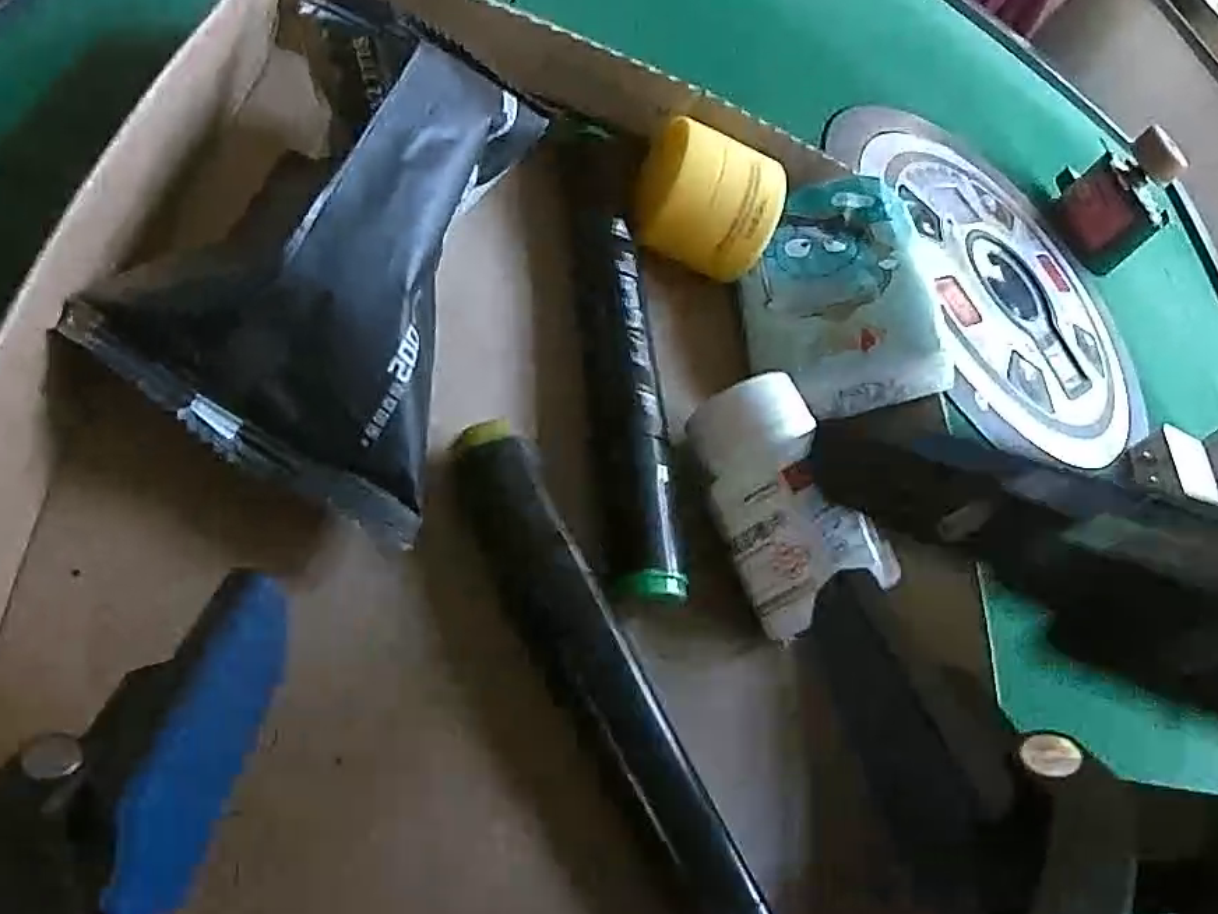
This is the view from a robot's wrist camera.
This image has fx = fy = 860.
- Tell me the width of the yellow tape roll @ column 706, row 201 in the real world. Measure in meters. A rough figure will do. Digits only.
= 0.04
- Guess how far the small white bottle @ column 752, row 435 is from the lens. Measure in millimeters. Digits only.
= 185
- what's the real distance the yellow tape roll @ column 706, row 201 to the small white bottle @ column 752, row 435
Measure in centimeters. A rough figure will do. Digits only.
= 7
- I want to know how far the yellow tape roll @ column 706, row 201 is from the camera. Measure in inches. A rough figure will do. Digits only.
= 9
